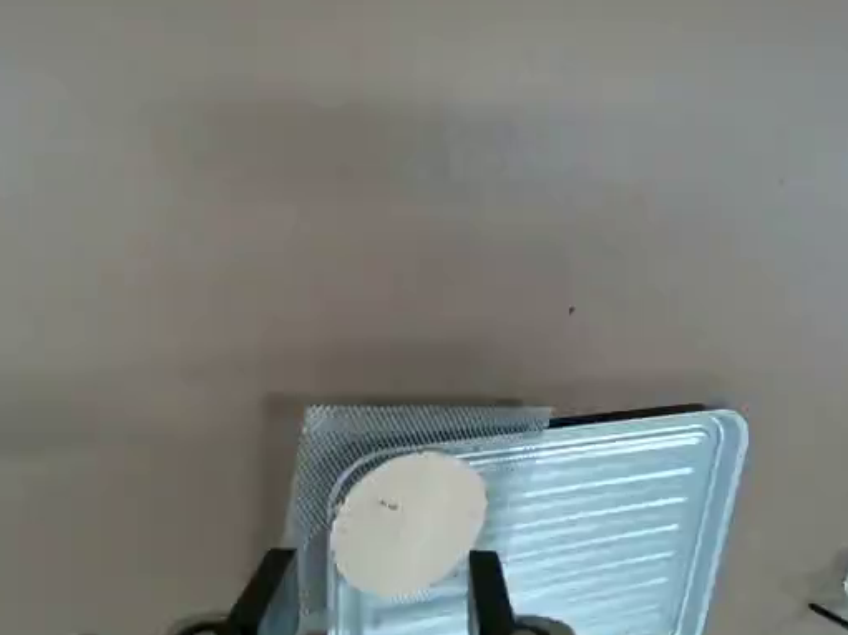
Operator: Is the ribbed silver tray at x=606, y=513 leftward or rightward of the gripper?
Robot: right
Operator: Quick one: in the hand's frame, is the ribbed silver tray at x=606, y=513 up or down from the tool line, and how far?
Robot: 6 centimetres down
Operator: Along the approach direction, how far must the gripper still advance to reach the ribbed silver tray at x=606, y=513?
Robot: roughly 22 centimetres
